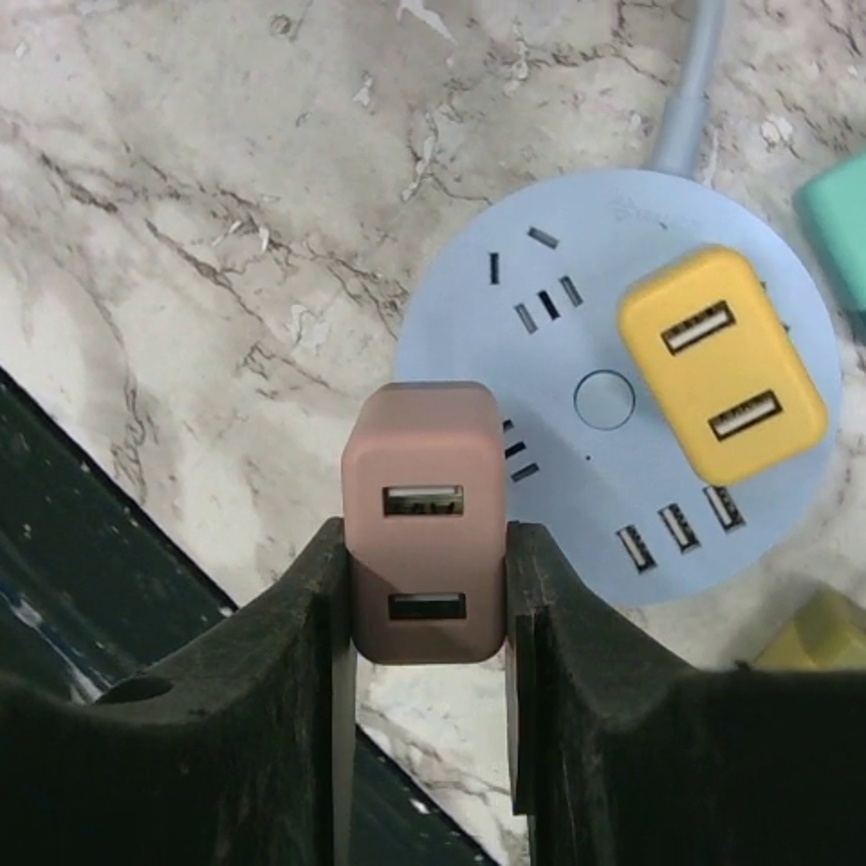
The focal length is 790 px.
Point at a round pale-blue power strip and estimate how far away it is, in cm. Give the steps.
Position in the image: (471, 352)
Endpoints: (540, 182), (826, 477)
Size in pixels = √((826 - 540)² + (477 - 182)²) = 411 px
Physical size ≈ 9.4 cm
Distance from the camera = focal length · physical size / size in pixels = 790 · 9.4 / 411 = 18.1 cm
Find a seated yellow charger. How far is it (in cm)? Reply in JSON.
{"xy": [720, 361], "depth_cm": 13.9}
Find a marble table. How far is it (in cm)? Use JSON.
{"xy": [156, 217], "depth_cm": 23.7}
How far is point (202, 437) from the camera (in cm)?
25.0
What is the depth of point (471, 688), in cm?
24.9
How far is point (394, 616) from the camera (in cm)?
12.7
